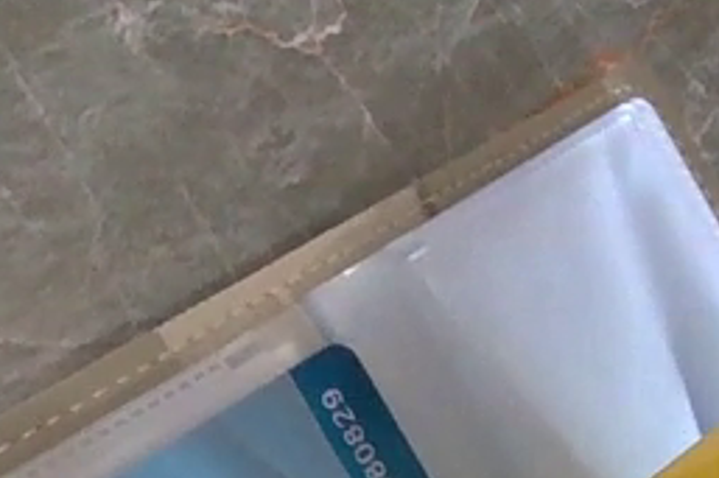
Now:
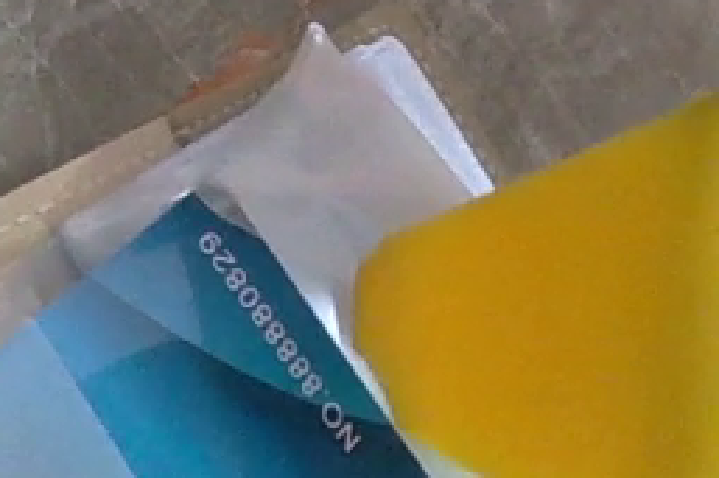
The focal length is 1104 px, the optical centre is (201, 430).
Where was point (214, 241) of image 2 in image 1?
moved
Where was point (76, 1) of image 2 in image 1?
[472, 14]
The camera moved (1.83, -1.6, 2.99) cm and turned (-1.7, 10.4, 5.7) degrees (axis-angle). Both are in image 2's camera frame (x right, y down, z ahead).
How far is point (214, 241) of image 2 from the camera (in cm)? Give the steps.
In image 1: it moved, so can't triangulate
Estimated depth ~ 11.0 cm
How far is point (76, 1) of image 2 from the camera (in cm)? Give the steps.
In image 1: (472, 14)
Lens distortion: small
With the camera's turn undone = (472, 14) rotated by (1.7, -10.4, -5.7) degrees = (225, -28)
Parallax in x = 225 - 76 = 149 px
Pixels from centre = 225 - 201 = 24 px
Depth = (focal length * move right - pixels from centre * move ahead) / parallax = (1104 * 1.83 - 24 * 2.99) / 149 = (2020.32 - 71.76) / 149 = 1948.56 / 149 = 13.1 cm
